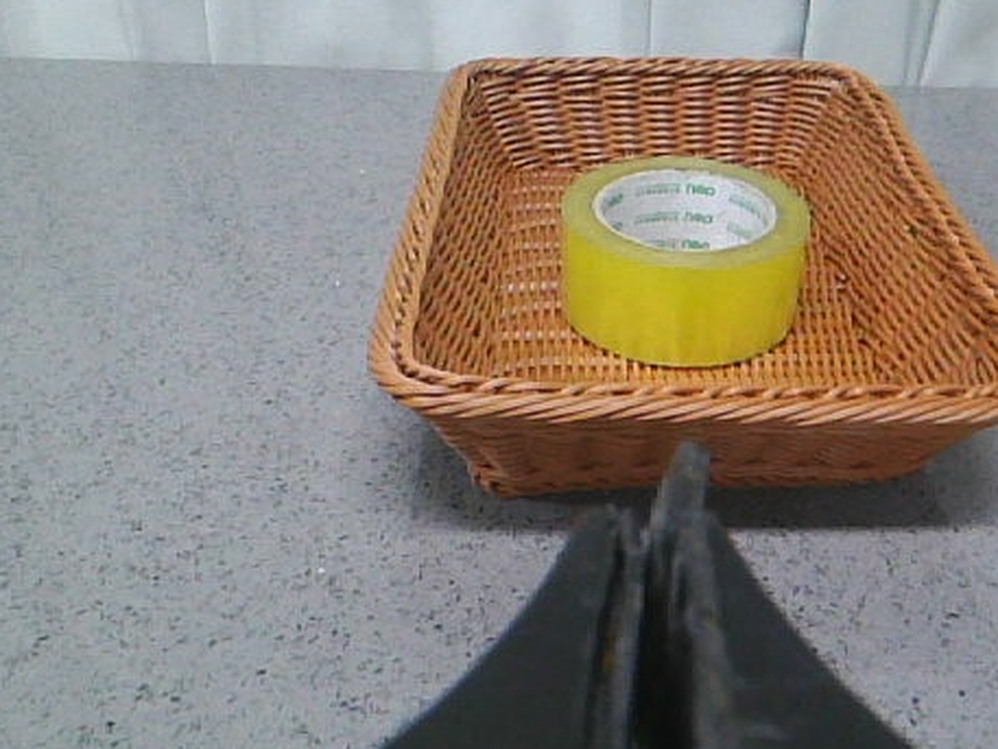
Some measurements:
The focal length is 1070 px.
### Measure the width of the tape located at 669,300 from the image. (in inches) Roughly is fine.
approximately 4 in

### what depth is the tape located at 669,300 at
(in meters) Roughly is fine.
approximately 0.44 m

